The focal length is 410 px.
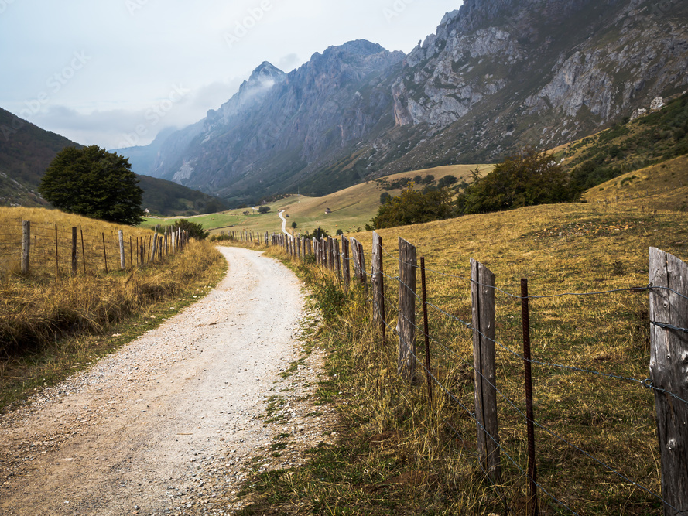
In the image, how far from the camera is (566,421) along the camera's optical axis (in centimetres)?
453

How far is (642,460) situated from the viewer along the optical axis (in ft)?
12.0

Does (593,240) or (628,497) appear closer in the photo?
(628,497)

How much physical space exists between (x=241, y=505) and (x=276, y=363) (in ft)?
13.1

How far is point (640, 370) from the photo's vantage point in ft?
18.3

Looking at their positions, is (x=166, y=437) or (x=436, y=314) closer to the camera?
(x=166, y=437)

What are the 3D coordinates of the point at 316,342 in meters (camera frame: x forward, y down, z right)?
(8.31, 1.72, -0.55)

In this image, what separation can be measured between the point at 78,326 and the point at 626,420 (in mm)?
9935

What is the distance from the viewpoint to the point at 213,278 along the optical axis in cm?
1868

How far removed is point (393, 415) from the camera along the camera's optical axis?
4.55 meters

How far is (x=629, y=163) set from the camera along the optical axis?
74.3 meters

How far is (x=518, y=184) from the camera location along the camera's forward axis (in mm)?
37613

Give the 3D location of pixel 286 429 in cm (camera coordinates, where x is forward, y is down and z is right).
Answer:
(481, 203, -67)

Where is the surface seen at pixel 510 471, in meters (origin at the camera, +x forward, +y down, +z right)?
(3.42, 1.80, 1.41)

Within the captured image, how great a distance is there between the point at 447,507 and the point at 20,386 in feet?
21.4

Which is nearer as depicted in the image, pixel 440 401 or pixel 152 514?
pixel 152 514

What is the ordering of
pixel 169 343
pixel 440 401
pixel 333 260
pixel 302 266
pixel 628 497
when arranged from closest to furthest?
pixel 628 497 < pixel 440 401 < pixel 169 343 < pixel 333 260 < pixel 302 266

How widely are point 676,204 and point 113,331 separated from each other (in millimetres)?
33414

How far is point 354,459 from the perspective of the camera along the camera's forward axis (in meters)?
3.98

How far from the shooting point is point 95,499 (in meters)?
3.67

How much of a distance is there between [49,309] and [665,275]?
388 inches

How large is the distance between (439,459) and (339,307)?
18.8 ft

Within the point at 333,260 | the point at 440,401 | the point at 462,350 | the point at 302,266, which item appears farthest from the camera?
the point at 302,266
